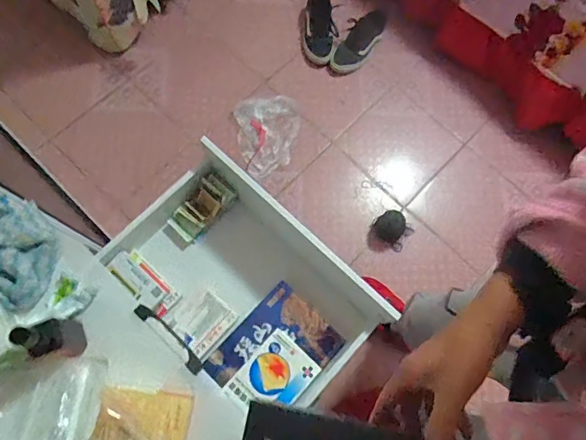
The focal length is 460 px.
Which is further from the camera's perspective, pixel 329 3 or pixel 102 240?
pixel 329 3

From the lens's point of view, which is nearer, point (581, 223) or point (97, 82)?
point (581, 223)

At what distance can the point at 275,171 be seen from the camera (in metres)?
1.409

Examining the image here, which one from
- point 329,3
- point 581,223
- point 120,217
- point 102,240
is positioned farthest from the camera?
point 329,3

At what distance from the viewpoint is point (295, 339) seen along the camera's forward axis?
86.2 centimetres

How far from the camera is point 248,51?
1557 mm

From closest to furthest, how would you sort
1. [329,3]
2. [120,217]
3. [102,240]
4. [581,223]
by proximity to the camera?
[581,223]
[102,240]
[120,217]
[329,3]

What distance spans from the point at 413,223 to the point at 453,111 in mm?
415

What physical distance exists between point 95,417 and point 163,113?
1.250 meters

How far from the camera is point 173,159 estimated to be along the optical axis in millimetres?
1396

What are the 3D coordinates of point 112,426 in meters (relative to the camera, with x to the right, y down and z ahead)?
(-0.172, 0.197, 0.435)

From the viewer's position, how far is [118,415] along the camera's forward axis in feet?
1.447

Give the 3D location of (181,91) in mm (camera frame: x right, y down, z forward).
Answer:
(-373, -431, 1528)

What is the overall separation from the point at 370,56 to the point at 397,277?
73.5 cm

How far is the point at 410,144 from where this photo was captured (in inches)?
58.21

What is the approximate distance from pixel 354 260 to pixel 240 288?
50.5 cm

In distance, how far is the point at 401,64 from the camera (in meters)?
1.506

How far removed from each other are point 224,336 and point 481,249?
2.810 feet

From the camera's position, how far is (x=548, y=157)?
1429mm

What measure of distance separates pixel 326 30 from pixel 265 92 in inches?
11.39

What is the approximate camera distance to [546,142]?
1429mm

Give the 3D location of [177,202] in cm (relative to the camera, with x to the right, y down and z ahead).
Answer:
(-22.6, -3.5, 89.6)

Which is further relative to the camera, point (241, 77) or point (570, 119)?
point (241, 77)
